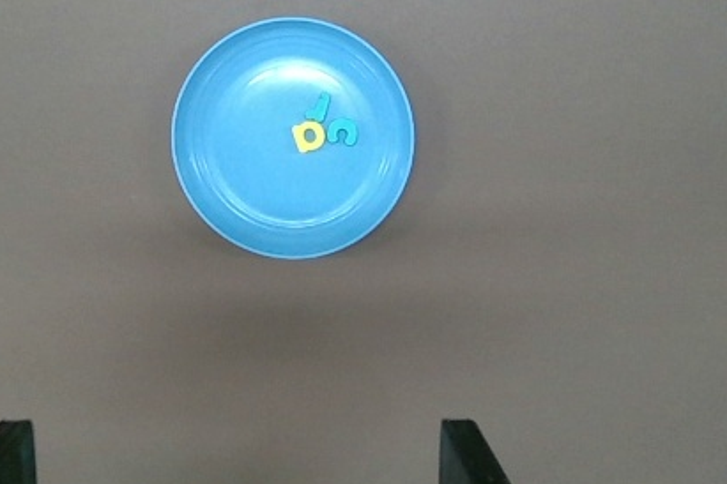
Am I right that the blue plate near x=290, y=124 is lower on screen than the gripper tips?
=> No.
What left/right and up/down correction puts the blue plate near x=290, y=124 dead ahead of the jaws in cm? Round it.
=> The horizontal and vertical correction to target the blue plate near x=290, y=124 is 2 centimeters to the right and 7 centimeters up.
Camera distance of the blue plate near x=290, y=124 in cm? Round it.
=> Seen from the camera, the blue plate near x=290, y=124 lies at a depth of 57 centimeters.
